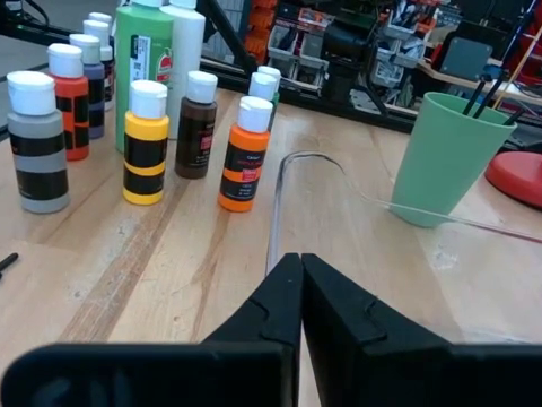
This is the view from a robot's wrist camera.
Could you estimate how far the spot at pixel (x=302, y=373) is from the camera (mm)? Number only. 215
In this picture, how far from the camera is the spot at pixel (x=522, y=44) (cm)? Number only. 355
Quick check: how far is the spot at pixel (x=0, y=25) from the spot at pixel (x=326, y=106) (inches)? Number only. 23
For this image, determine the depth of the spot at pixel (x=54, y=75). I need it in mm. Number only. 303
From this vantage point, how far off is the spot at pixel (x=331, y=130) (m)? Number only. 0.58
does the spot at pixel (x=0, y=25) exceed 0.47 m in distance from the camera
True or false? true
